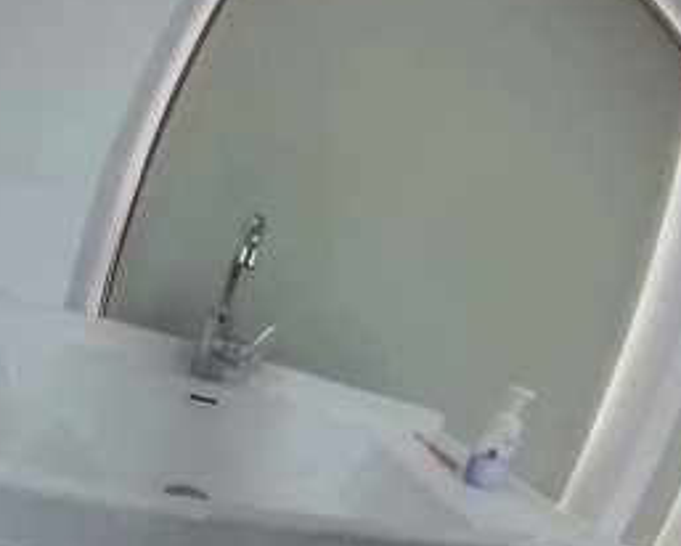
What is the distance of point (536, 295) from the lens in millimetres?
1090

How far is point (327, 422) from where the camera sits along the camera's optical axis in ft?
2.10

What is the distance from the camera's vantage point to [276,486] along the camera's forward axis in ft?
1.80

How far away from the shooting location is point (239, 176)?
0.84 metres

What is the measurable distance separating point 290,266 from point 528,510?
64.9cm

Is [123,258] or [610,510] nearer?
[123,258]

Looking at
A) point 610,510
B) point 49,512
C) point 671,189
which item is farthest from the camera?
point 671,189

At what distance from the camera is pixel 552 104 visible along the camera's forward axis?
1.12 meters

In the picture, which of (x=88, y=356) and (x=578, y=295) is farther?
(x=578, y=295)

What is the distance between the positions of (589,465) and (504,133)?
3.652ft

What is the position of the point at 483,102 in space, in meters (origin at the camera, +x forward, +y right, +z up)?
(1.039, 0.353, 0.452)

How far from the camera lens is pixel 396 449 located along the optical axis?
60.5 centimetres

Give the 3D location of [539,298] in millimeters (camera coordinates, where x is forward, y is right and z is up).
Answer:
(1095, 561, -45)

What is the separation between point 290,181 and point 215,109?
21.0 cm

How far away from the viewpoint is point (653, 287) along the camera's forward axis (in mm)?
1274

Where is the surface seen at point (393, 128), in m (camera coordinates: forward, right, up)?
(0.955, 0.117, 0.332)

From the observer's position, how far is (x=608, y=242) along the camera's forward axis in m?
1.20

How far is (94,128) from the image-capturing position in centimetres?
61.9

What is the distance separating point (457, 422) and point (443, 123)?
76.0cm

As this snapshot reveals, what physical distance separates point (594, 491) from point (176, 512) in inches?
57.77

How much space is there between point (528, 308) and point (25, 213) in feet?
3.79

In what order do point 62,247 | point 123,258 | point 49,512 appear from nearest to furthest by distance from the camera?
point 49,512 → point 62,247 → point 123,258

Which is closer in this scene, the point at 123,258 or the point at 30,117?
the point at 30,117
